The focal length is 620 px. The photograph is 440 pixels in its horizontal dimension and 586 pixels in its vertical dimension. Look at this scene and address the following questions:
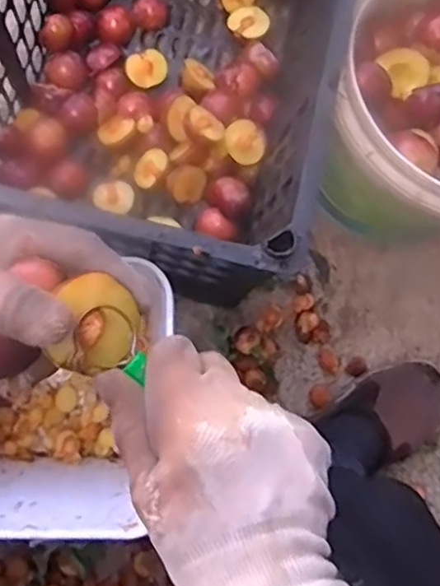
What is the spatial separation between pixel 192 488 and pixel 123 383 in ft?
0.19

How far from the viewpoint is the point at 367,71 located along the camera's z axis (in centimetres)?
58.8

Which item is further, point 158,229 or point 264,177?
point 264,177

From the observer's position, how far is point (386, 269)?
82.5 cm

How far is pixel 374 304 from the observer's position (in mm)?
817

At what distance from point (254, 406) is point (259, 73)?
22.13 inches

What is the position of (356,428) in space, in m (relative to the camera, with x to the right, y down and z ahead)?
(0.144, 0.141, 0.733)

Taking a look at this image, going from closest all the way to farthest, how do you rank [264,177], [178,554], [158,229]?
[178,554]
[158,229]
[264,177]

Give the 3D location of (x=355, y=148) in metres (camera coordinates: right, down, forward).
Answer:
(0.123, -0.134, 0.573)

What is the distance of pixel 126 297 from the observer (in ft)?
1.07

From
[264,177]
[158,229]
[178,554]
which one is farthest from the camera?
[264,177]

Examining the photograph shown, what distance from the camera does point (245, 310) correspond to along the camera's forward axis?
788 millimetres

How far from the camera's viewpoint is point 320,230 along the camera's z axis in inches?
31.90

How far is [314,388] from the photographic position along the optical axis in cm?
78.1

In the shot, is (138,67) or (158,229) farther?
(138,67)

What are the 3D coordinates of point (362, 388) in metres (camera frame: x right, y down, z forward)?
(0.157, 0.103, 0.758)

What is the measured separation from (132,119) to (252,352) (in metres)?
0.32

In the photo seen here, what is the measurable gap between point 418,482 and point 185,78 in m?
0.55

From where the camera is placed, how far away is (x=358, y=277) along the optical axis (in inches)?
32.15

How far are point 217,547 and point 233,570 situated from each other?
0.034 ft

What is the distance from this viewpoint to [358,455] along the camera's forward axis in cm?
71.8

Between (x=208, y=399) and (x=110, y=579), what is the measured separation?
51.3 centimetres
